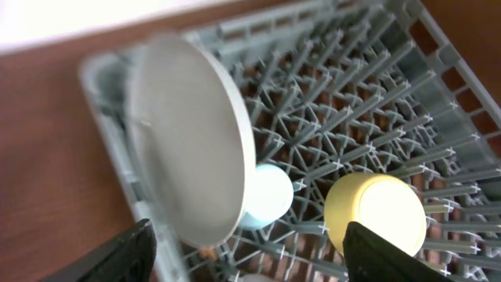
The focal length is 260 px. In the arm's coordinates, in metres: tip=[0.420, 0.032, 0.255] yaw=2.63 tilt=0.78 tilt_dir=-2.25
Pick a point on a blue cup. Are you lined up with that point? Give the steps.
Blue cup: at (271, 196)
Spot straight below the gripper: (224, 231)
Offset right in the picture ≈ 0.048 m
Offset up in the picture ≈ 0.033 m
Picture right, in the arm's axes = (cos(yaw), sin(yaw)) = (cos(2.63), sin(2.63)) = (-0.872, 0.490)
Picture up, in the arm's axes = (-sin(yaw), cos(yaw)) = (-0.490, -0.872)
Move = offset right * picture right + offset up * picture up = 0.048 * (-0.872, 0.490) + 0.033 * (-0.490, -0.872) = (-0.058, -0.005) m
Target = tip + move = (0.420, 0.032) + (-0.058, -0.005) = (0.362, 0.027) m
Length of the move = sqrt((-0.058)^2 + (-0.005)^2) = 0.058 m
Lined up (within 0.02 m)? 0.058 >= 0.02, so no
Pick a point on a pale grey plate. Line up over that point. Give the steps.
Pale grey plate: at (184, 133)
Spot straight below the gripper: (224, 231)
Offset right in the picture ≈ -0.040 m
Offset up in the picture ≈ 0.083 m
Picture right, in the arm's axes = (cos(yaw), sin(yaw)) = (cos(2.63), sin(2.63)) = (-0.872, 0.490)
Picture up, in the arm's axes = (-sin(yaw), cos(yaw)) = (-0.490, -0.872)
Move = offset right * picture right + offset up * picture up = -0.040 * (-0.872, 0.490) + 0.083 * (-0.490, -0.872) = (-0.006, -0.092) m
Target = tip + move = (0.420, 0.032) + (-0.006, -0.092) = (0.414, -0.060) m
Length of the move = sqrt((-0.006)^2 + (-0.092)^2) = 0.092 m
Lined up already (within 0.02 m)? 0.092 >= 0.02, so no
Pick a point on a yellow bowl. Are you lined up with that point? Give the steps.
Yellow bowl: at (376, 212)
Spot straight below the gripper: (224, 231)
Offset right in the picture ≈ 0.177 m
Offset up in the picture ≈ 0.020 m
Picture right, in the arm's axes = (cos(yaw), sin(yaw)) = (cos(2.63), sin(2.63)) = (-0.872, 0.490)
Picture up, in the arm's axes = (-sin(yaw), cos(yaw)) = (-0.490, -0.872)
Move = offset right * picture right + offset up * picture up = 0.177 * (-0.872, 0.490) + 0.020 * (-0.490, -0.872) = (-0.164, 0.069) m
Target = tip + move = (0.420, 0.032) + (-0.164, 0.069) = (0.256, 0.101) m
Length of the move = sqrt((-0.164)^2 + 0.069^2) = 0.178 m
Lined up (within 0.02 m)? 0.178 >= 0.02, so no
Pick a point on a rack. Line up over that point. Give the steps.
Rack: at (352, 102)
Spot straight below the gripper: (224, 231)
Offset right in the picture ≈ 0.219 m
Offset up in the picture ≈ 0.207 m
Picture right, in the arm's axes = (cos(yaw), sin(yaw)) = (cos(2.63), sin(2.63)) = (-0.872, 0.490)
Picture up, in the arm's axes = (-sin(yaw), cos(yaw)) = (-0.490, -0.872)
Move = offset right * picture right + offset up * picture up = 0.219 * (-0.872, 0.490) + 0.207 * (-0.490, -0.872) = (-0.292, -0.073) m
Target = tip + move = (0.420, 0.032) + (-0.292, -0.073) = (0.128, -0.041) m
Length of the move = sqrt((-0.292)^2 + (-0.073)^2) = 0.301 m
Lined up already (within 0.02 m)? 0.301 >= 0.02, so no
